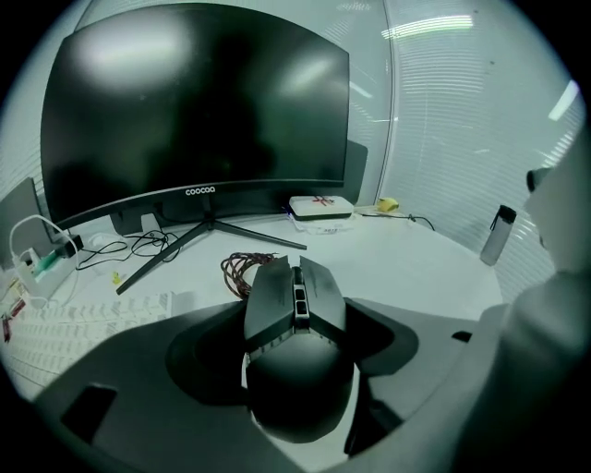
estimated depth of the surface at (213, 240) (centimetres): 26.4
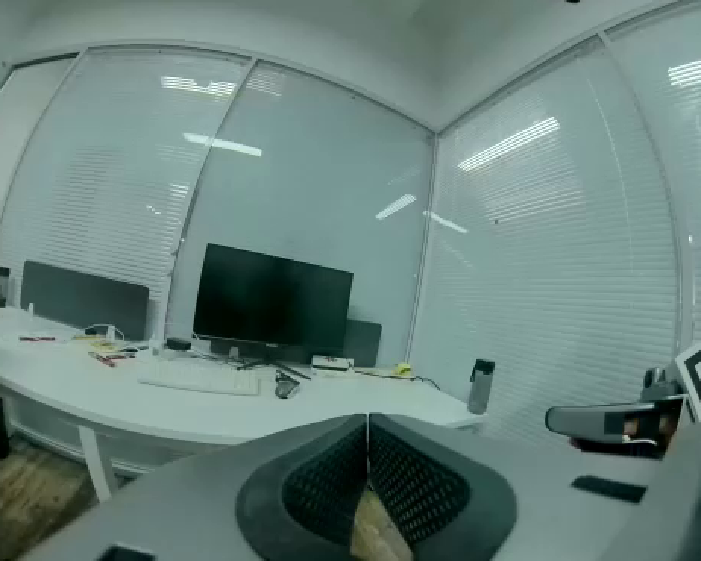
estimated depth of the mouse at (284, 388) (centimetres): 65.6
